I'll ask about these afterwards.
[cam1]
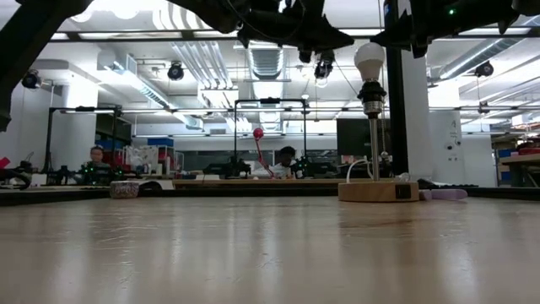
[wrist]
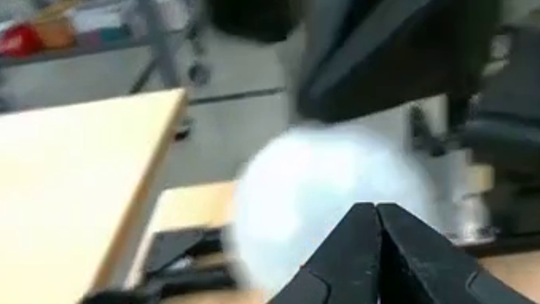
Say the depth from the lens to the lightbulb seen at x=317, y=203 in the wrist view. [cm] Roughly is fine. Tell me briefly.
Roughly 13 centimetres.
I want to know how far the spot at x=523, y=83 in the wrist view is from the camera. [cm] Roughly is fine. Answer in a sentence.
It's 40 centimetres away.
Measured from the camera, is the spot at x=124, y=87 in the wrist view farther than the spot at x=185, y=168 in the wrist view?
yes
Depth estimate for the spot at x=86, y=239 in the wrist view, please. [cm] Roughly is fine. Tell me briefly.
About 62 centimetres from the camera.
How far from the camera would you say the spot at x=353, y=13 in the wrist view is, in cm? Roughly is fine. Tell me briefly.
16 centimetres.
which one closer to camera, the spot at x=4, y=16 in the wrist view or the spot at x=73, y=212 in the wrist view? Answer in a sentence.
That would be the spot at x=73, y=212 in the wrist view.
